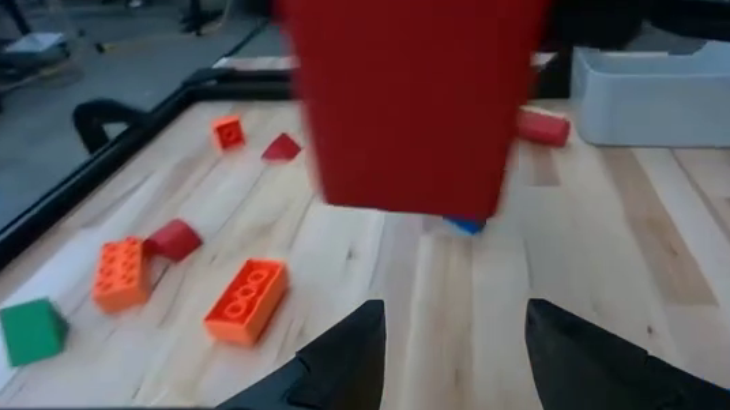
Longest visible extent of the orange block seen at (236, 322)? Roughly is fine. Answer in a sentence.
The longest measurement of the orange block seen at (236, 322) is around 69 mm.

